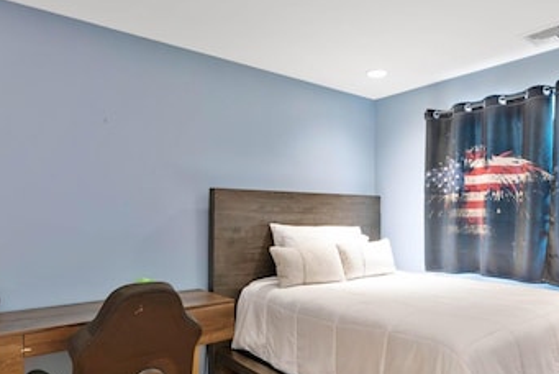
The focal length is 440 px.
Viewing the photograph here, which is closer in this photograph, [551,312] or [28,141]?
[551,312]

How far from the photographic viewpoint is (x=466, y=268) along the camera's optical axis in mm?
3294

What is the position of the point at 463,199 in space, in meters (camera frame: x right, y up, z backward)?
(1.49, -0.10, -3.39)

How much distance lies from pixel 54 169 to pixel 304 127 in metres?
1.89

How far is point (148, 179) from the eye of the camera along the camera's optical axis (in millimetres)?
3018

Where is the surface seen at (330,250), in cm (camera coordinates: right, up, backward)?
(38, -46, -313)

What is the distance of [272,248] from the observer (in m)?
3.11

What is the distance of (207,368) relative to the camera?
123 inches

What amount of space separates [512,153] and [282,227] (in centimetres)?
180

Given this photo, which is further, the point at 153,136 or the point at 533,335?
the point at 153,136

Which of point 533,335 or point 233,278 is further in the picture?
point 233,278

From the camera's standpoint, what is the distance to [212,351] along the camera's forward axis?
3129mm

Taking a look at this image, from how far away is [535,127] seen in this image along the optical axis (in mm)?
2940

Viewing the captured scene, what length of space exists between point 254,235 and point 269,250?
0.16 meters

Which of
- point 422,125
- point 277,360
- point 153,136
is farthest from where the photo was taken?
point 422,125

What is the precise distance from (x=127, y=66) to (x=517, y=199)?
2.78 metres

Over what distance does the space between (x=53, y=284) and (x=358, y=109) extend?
2912 mm

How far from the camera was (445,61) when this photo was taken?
3284 mm

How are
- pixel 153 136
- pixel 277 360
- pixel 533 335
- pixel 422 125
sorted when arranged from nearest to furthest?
1. pixel 533 335
2. pixel 277 360
3. pixel 153 136
4. pixel 422 125

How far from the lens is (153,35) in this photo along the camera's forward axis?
3048 mm

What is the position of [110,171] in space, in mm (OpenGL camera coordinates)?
(-1011, 76, -2894)

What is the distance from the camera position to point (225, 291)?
10.4 ft

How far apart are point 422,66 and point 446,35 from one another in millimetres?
577
